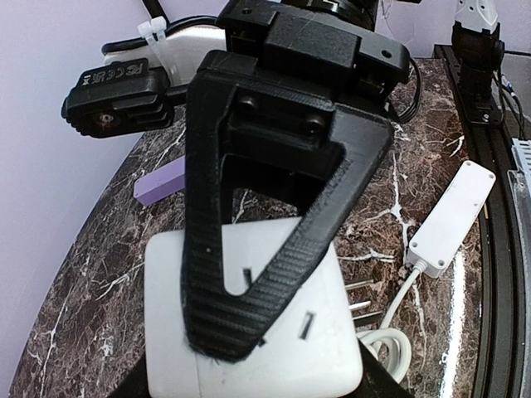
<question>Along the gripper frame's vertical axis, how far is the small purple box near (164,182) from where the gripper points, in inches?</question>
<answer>down: 3.0 in</answer>
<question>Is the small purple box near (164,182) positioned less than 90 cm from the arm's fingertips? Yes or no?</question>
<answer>yes</answer>
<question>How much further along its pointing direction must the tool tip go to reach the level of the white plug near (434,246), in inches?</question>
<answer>6.1 in</answer>
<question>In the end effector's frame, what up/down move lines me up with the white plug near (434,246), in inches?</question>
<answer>down: 2.5 in</answer>
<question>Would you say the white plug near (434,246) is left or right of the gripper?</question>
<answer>right</answer>
